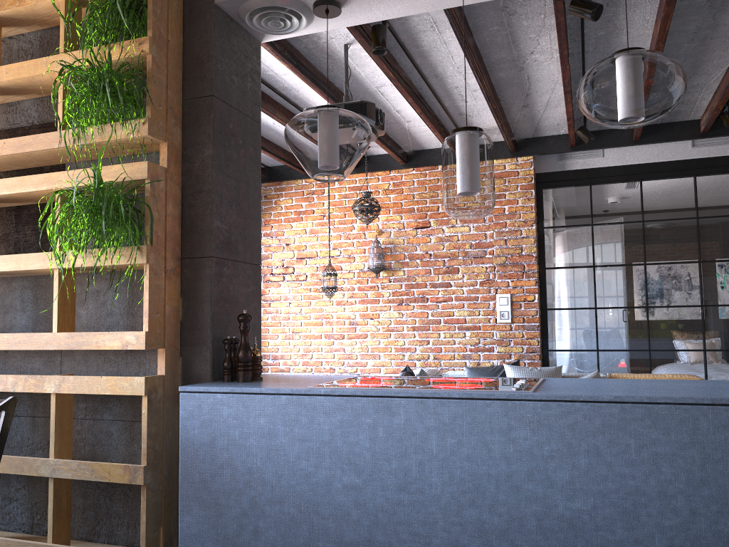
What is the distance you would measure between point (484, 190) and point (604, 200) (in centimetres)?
378

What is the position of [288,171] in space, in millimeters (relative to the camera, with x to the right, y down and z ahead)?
(-778, -1091, 6480)

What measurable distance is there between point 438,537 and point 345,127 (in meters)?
1.52

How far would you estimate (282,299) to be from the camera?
21.2 feet

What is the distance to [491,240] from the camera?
19.0 ft

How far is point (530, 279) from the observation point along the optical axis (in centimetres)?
564

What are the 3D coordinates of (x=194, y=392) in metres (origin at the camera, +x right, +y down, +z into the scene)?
(-0.62, 0.42, 2.31)

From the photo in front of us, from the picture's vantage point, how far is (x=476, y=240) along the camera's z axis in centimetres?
583

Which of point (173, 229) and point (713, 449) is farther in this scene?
point (173, 229)

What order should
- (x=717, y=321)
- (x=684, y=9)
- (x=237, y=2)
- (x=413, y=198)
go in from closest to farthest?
(x=237, y=2), (x=684, y=9), (x=717, y=321), (x=413, y=198)

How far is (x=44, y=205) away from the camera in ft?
9.47

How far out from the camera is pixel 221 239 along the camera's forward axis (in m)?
2.62

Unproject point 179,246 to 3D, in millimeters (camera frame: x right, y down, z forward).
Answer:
(-762, -126, 2593)

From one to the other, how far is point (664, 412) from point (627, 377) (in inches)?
138

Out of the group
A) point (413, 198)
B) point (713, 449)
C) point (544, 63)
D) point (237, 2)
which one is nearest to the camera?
point (713, 449)

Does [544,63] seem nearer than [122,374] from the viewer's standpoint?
No

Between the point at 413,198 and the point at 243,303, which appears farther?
the point at 413,198

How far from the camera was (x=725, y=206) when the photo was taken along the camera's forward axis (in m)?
5.34

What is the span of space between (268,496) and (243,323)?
2.18 feet

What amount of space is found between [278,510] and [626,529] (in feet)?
3.62

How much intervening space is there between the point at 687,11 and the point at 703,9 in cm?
8

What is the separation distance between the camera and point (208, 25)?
264 centimetres

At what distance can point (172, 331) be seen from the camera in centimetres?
253
